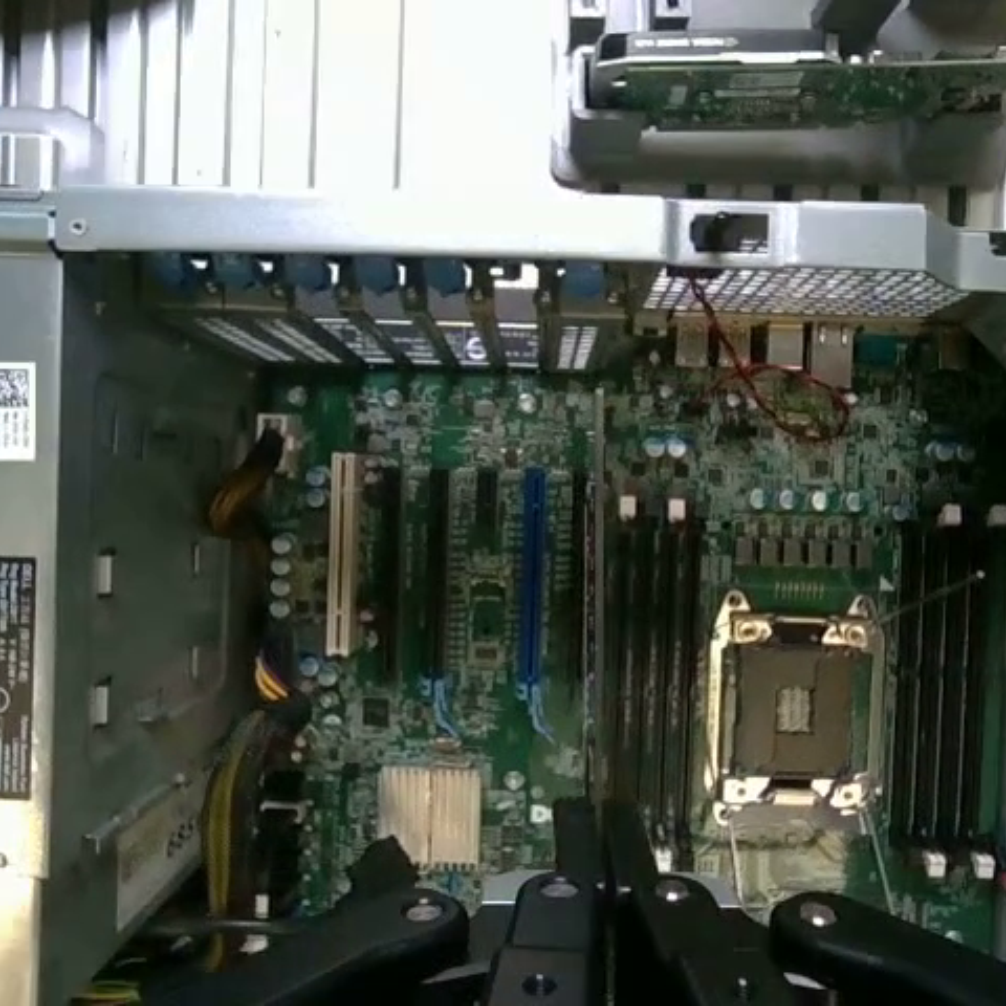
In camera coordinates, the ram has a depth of 14.0 inches.
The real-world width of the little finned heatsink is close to 1.7 inches.
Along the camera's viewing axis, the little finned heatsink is 14.0 inches out.
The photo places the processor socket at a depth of 14.2 inches.
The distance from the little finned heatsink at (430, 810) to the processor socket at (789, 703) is 6.4 inches.
